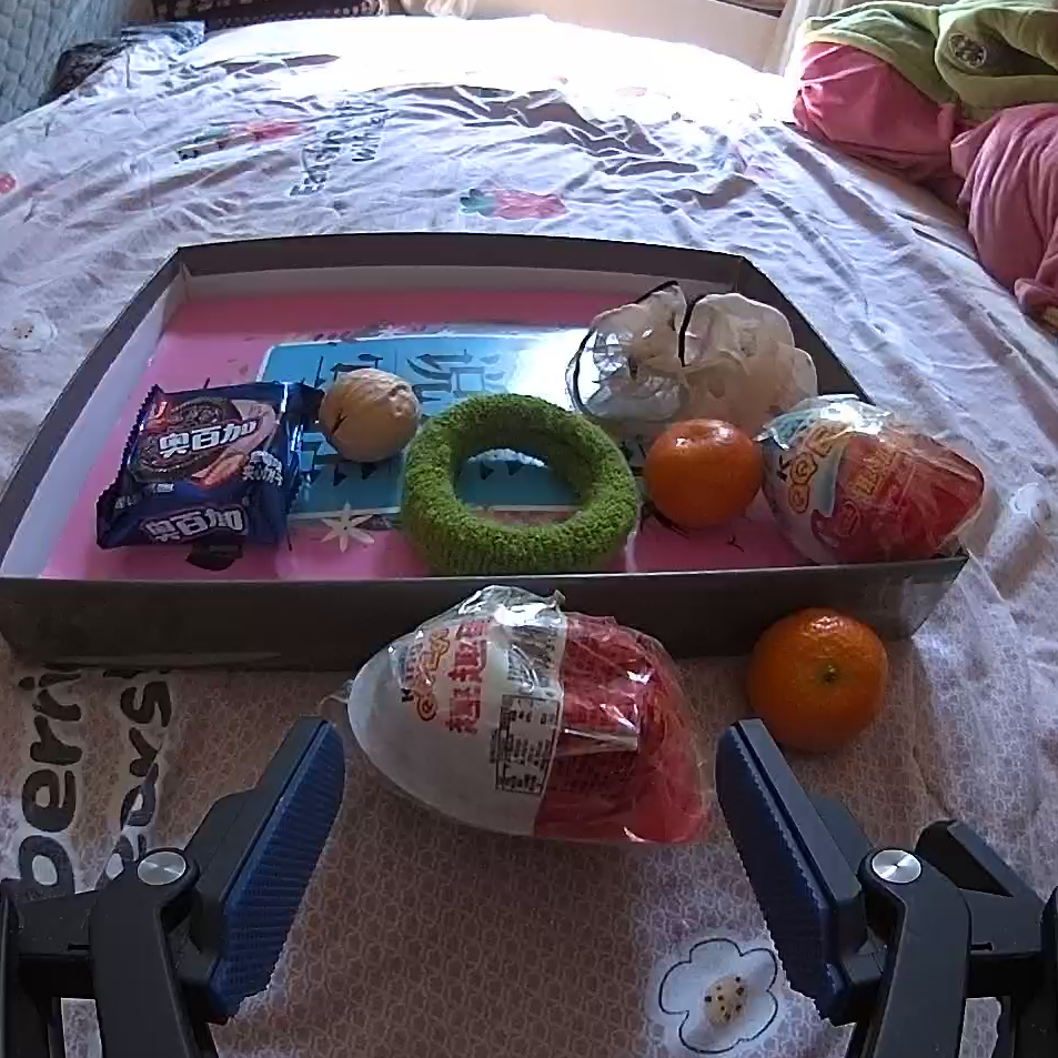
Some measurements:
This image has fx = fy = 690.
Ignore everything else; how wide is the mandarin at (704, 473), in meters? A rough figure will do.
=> 0.04 m
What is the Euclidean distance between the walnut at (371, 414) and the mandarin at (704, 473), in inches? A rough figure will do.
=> 4 in
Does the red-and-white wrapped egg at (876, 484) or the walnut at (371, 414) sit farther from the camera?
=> the walnut
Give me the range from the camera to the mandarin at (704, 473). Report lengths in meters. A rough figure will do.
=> 0.21 m
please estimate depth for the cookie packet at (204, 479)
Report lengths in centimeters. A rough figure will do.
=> 19 cm
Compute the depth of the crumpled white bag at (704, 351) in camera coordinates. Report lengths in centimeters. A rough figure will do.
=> 24 cm
